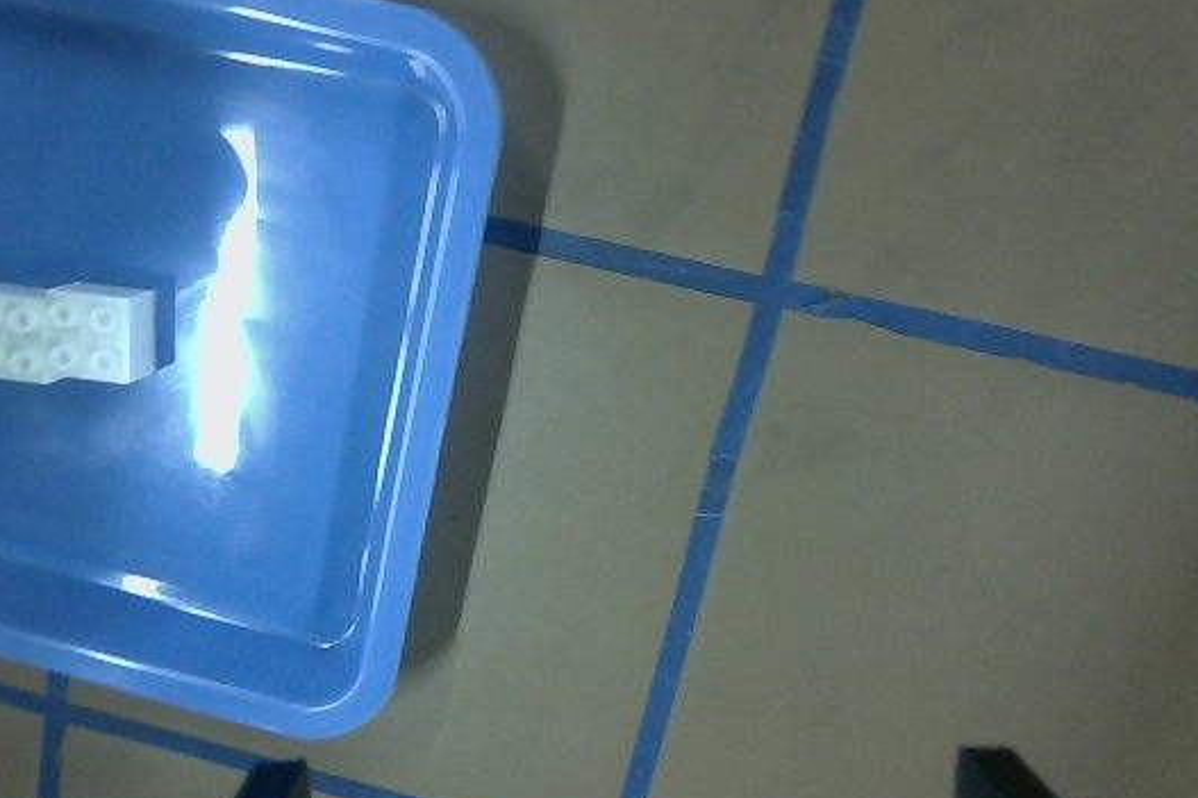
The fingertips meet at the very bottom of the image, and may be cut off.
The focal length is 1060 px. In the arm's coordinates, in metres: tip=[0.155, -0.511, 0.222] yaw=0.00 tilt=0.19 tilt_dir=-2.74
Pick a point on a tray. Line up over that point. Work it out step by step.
Tray: at (51, 110)
Where the gripper would land: (694, 437)
Gap right in the picture: about -0.233 m
Gap up in the picture: about 0.122 m
Picture right, in the arm's axes = (cos(yaw), sin(yaw)) = (cos(0.00), sin(0.00)) = (1.000, 0.000)
Picture up, in the arm's axes = (-sin(yaw), cos(yaw)) = (0.000, 1.000)
Move = gap right * picture right + gap up * picture up = -0.233 * (1.000, 0.000) + 0.122 * (0.000, 1.000) = (-0.233, 0.122) m
New position = tip + move = (0.155, -0.511) + (-0.233, 0.122) = (-0.078, -0.389) m
Length of the move = sqrt((-0.233)^2 + 0.122^2) = 0.263 m
Lined up before moving (within 0.02 m)? 0.263 >= 0.02, so no
